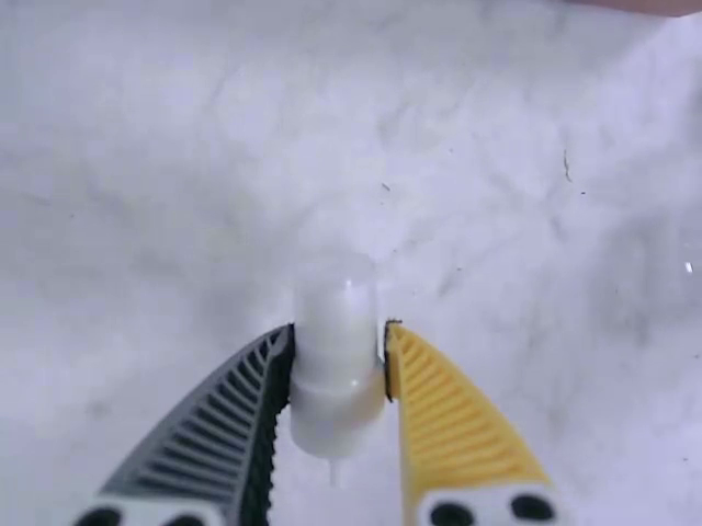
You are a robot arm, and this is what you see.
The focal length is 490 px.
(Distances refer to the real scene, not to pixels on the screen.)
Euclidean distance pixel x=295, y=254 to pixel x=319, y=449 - 6.3 cm.
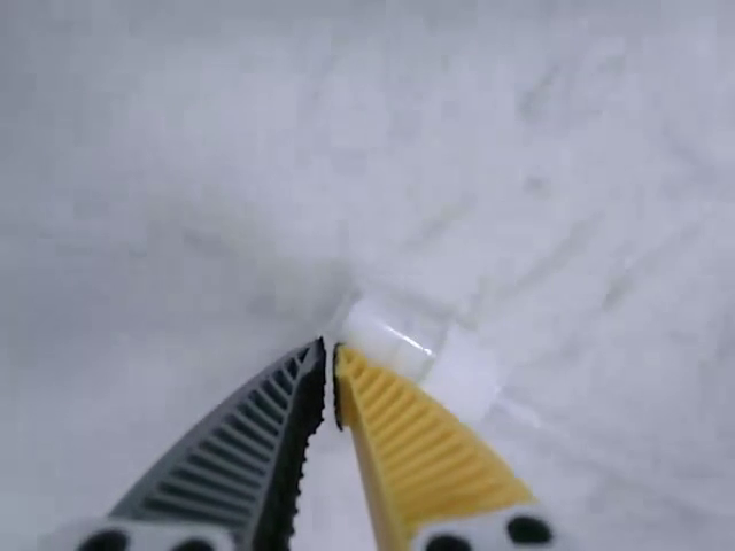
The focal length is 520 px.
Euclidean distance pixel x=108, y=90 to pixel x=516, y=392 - 13.4 cm.
